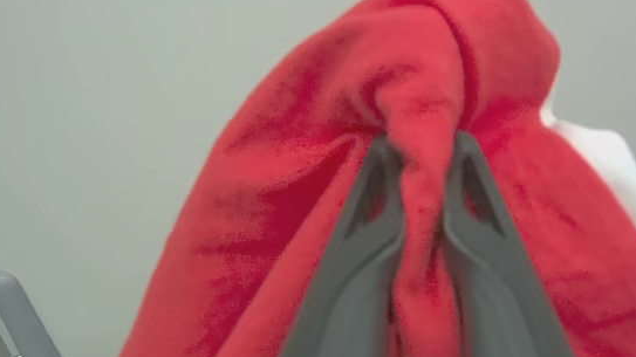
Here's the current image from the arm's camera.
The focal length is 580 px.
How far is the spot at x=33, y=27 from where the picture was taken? Approximately 58.3 centimeters.
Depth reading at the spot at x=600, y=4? 42.8 centimeters from the camera.
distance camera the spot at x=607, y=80 Around 45.9 centimeters.
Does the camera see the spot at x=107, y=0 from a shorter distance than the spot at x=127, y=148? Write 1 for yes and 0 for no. 1
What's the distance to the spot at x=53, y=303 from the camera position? Its depth is about 79.9 centimeters.
